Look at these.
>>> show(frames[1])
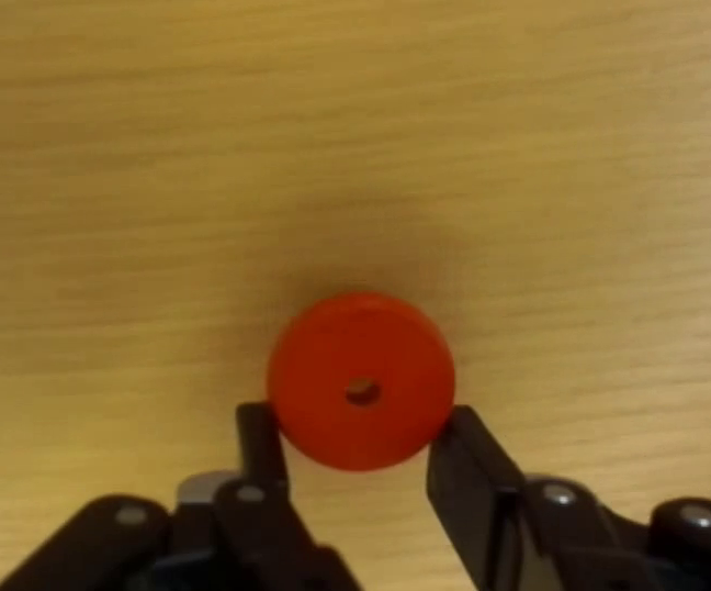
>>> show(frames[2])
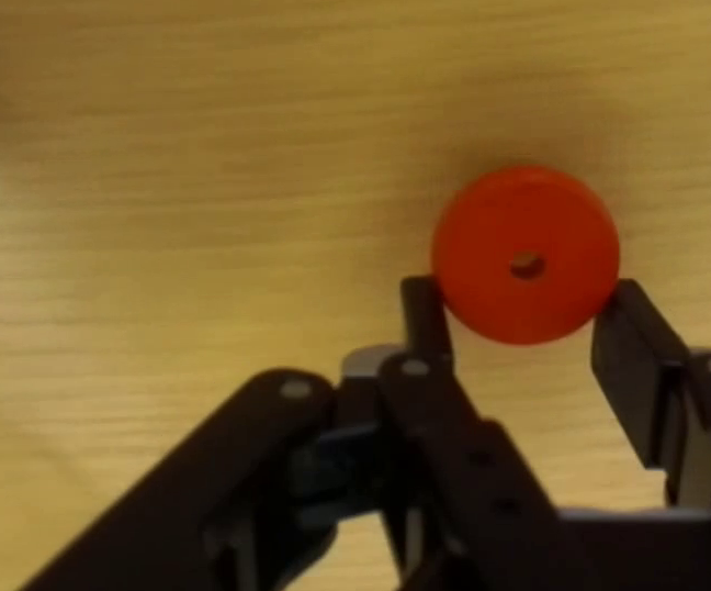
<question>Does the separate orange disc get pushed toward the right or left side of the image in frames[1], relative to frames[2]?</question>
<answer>left</answer>
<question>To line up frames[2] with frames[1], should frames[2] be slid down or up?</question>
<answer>down</answer>
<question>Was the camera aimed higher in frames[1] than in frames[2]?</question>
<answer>yes</answer>
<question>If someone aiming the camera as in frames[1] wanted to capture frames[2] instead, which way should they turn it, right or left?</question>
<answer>left</answer>
